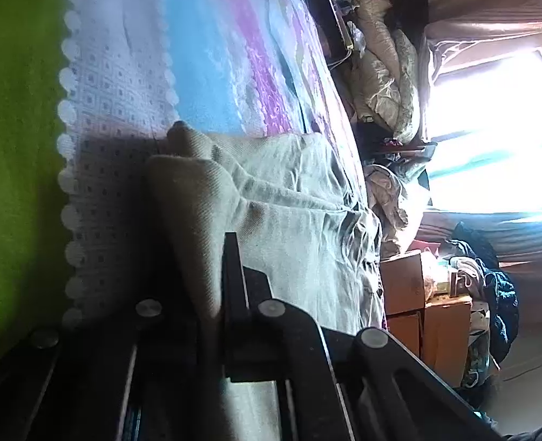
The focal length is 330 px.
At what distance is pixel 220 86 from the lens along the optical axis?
164mm

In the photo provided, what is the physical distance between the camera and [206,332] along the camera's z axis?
0.277 feet

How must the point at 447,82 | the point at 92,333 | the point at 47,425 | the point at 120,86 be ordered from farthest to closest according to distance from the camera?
1. the point at 447,82
2. the point at 120,86
3. the point at 92,333
4. the point at 47,425

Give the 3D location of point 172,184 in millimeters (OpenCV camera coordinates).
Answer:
(-29, -10, 93)

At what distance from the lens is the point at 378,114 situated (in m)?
1.595

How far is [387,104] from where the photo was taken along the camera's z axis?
158.1 cm

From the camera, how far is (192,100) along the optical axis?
0.135 meters

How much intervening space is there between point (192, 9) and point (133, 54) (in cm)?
8.0

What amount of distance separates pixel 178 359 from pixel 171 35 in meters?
0.133

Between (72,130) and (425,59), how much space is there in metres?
2.048

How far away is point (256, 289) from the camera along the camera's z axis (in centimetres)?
9.7

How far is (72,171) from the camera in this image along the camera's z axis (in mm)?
72

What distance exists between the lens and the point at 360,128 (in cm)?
163.4

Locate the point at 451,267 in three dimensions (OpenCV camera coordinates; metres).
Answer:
(0.794, 0.233, 1.296)

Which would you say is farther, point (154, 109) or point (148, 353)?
point (154, 109)

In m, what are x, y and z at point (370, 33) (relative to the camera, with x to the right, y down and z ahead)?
(0.575, -0.951, 1.517)

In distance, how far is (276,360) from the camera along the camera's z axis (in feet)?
0.245

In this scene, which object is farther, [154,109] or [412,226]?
[412,226]

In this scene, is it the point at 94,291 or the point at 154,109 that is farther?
the point at 154,109

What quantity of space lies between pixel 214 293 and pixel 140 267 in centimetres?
2.3

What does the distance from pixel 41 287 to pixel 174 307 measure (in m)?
0.035

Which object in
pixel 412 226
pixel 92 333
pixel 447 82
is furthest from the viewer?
pixel 447 82

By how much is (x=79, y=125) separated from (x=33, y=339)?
0.057m
